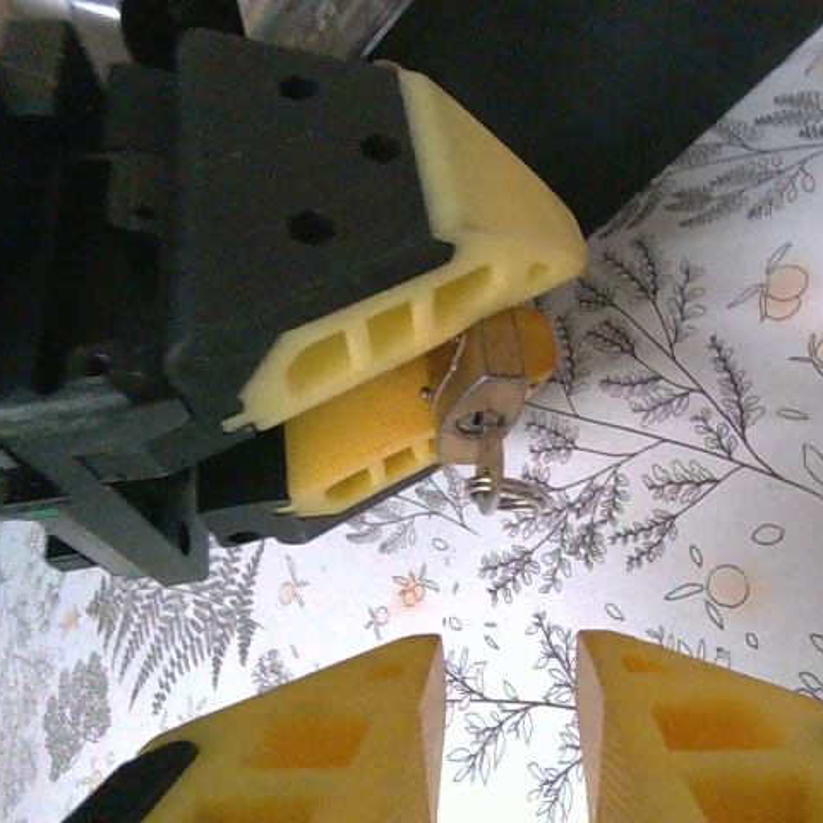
How far is the fingertip position from the tiny brass padlock seen at (510, 355) in m? Answer in JSON.
Answer: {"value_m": 0.047}
How far is the fingertip position from the silver key seen at (487, 451) in m? Answer in JSON.
Answer: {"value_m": 0.046}
